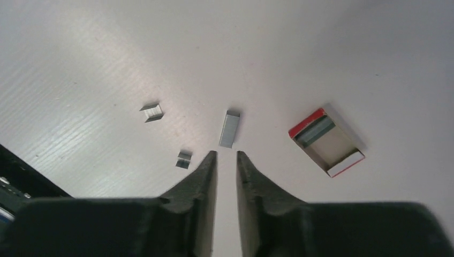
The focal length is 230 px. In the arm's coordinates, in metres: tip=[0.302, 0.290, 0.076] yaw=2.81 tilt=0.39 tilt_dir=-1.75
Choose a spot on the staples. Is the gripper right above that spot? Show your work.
Staples: pixel (229, 128)
Spot straight below the gripper: (231, 110)
Gap right in the picture ≈ -0.001 m
Gap up in the picture ≈ -0.018 m
Picture right, in the arm's axes = (cos(yaw), sin(yaw)) = (cos(2.81), sin(2.81)) = (-0.946, 0.326)
Picture up, in the arm's axes = (-sin(yaw), cos(yaw)) = (-0.326, -0.946)
Move = gap right · picture right + gap up · picture up = -0.001 · (-0.946, 0.326) + (-0.018) · (-0.326, -0.946) = (0.007, 0.017) m
New position = tip + move = (0.302, 0.290) + (0.007, 0.017) = (0.309, 0.307) m
Distance to move = √(0.007² + 0.017²) = 0.018 m
Lined up (within 0.02 m)? 0.018 < 0.02, so yes
